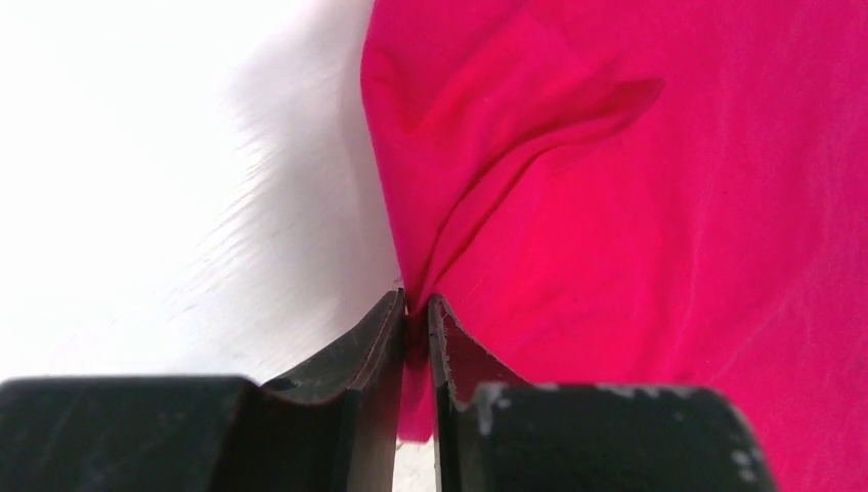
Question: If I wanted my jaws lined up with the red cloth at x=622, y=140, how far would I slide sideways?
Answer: 96 millimetres to the right

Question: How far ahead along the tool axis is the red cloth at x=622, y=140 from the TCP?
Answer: 95 millimetres

